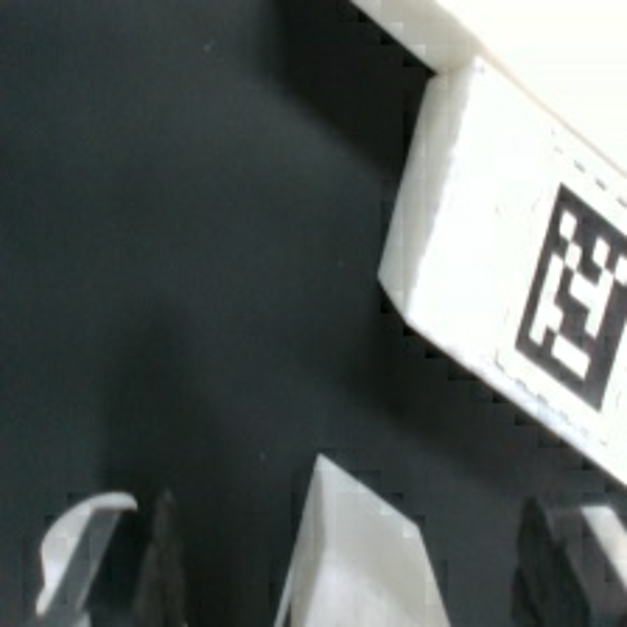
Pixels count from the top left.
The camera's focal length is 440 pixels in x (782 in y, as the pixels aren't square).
How far off is the point at <180, 132> from whoever took this picture in centimeters? Round it. Number only.
11

please estimate depth for the point at <60, 186>
In centimeters, please. Round it. Number only.
11

What's the distance to the point at <474, 538> from the camera position in centimeters? Round it. Number only.
12

